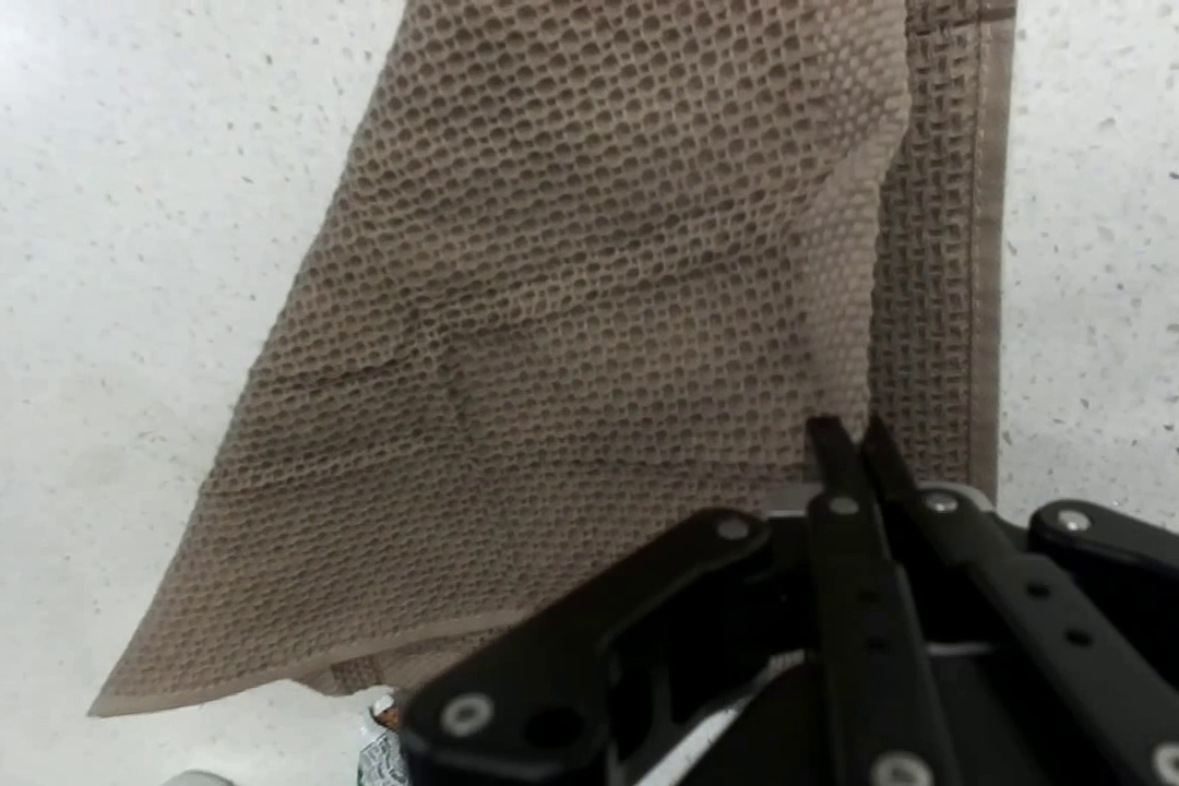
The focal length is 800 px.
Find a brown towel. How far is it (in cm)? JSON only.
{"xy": [571, 331], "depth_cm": 20.7}
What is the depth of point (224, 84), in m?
0.240
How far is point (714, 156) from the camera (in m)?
0.184
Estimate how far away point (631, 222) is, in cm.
19.5
